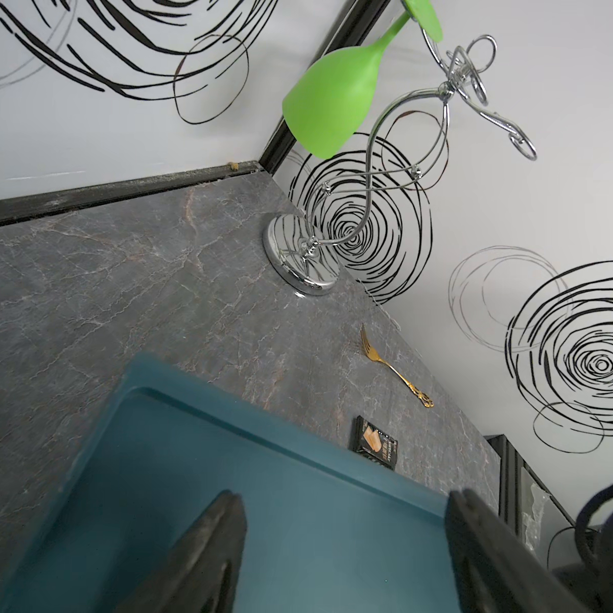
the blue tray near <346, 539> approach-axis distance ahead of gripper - 1.8 centimetres
